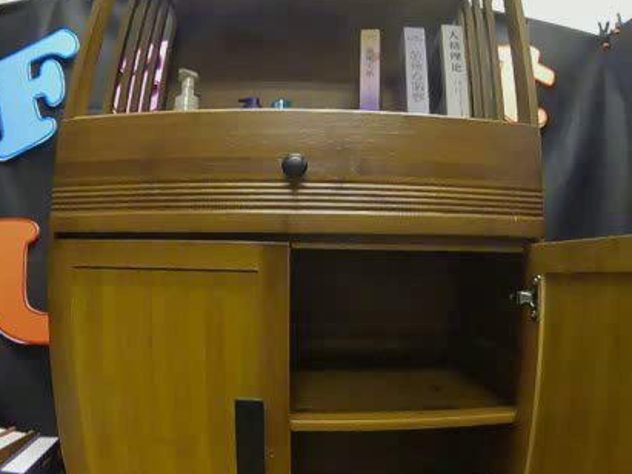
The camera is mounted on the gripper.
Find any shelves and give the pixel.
(392, 397)

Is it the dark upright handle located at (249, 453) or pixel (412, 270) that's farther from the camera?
pixel (412, 270)

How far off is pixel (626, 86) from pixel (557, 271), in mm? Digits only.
1004

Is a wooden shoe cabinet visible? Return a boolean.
True

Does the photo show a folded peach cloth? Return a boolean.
False

